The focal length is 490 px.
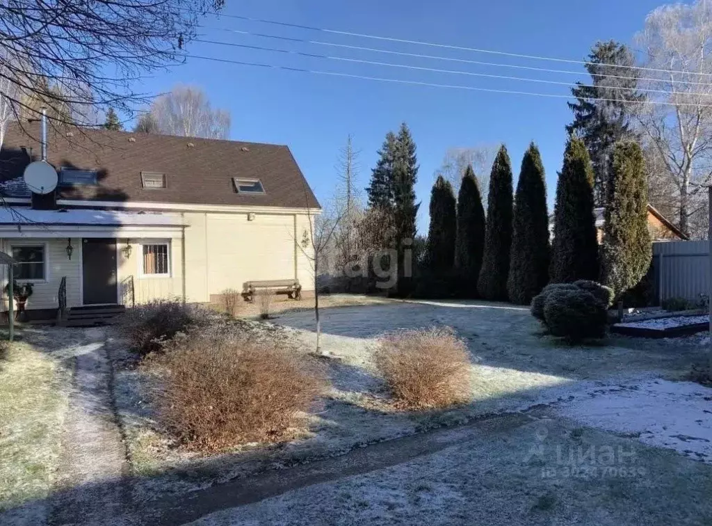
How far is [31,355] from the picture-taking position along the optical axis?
931 centimetres

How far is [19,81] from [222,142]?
55.4 ft

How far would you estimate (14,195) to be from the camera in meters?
15.0

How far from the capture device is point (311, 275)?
19.7 metres

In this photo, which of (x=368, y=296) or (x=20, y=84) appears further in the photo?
(x=368, y=296)

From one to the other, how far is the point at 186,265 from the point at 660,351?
46.3ft

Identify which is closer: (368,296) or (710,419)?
(710,419)

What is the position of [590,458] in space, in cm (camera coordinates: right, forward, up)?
(217, 457, -181)

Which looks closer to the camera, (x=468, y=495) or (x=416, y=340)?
(x=468, y=495)

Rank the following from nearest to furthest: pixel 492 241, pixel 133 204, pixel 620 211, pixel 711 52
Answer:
pixel 620 211 → pixel 133 204 → pixel 492 241 → pixel 711 52

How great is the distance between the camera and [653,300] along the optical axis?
50.7 ft

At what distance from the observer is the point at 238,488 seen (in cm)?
412

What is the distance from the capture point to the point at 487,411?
6195 millimetres

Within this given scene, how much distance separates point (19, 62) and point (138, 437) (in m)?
4.16

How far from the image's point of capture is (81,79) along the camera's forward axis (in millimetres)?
5293

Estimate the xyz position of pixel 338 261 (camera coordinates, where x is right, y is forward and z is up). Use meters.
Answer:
(-0.82, 23.89, 0.05)

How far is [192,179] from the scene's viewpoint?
1880 centimetres

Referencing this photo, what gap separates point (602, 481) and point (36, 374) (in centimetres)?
808

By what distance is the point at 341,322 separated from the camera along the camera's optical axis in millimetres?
13109

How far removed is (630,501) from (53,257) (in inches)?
625

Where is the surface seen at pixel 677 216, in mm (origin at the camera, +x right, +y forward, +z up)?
(19454, 29875, 2797)

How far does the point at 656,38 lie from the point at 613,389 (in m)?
27.0

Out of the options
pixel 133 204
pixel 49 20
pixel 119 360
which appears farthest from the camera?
pixel 133 204
